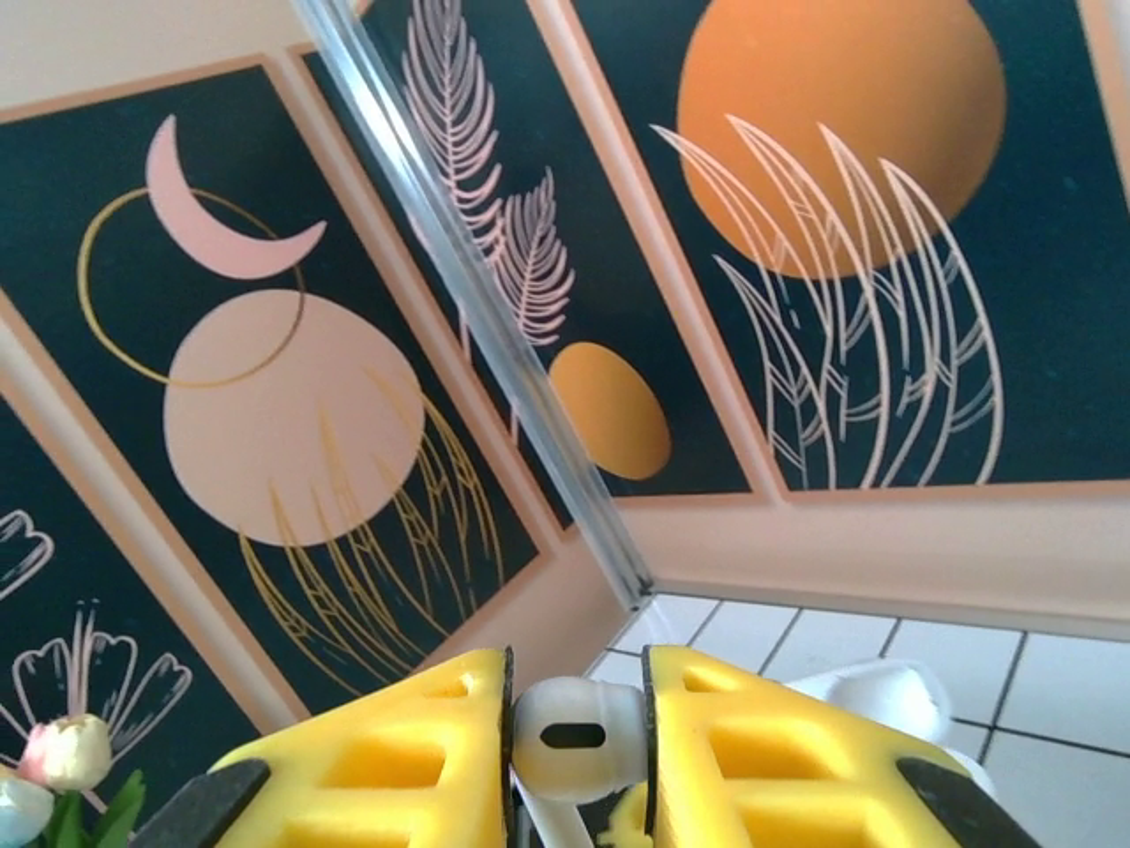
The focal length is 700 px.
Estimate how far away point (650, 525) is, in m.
0.86
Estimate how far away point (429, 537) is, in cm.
76.5
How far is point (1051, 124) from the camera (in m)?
0.41
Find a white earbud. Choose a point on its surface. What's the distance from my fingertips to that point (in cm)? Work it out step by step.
Where the fingertips would meet: at (579, 688), depth ≈ 9.3 cm
White earbud: at (578, 728), depth ≈ 8.8 cm
Ahead = object depth - fingertip depth = 8.8 - 9.3 = -0.5 cm
Right of the fingertips ≈ 0.0 cm
Down from the fingertips ≈ 0.3 cm
Total distance = √(ahead² + right² + down²) = √((-0.5)² + 0.0² + 0.3²) = 0.6 cm
